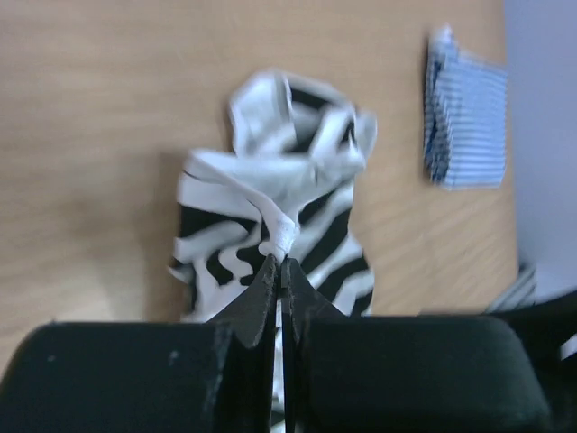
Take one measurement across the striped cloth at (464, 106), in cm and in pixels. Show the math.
Physical size ≈ 16.4 cm
Opposite edges: (464, 188), (465, 53)
Size in pixels = sqrt((465 - 464)^2 + (188 - 53)^2) = 135 px
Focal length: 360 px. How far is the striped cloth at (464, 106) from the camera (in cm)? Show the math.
Distance = focal length * physical size / size in pixels = 360 * 16.4 / 135 = 43.7 cm
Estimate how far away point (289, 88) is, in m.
0.300
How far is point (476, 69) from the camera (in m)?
0.438
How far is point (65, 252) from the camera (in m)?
0.215
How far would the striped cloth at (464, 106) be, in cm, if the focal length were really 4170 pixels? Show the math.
Distance = focal length * physical size / size in pixels = 4170 * 16.4 / 135 = 506.6 cm
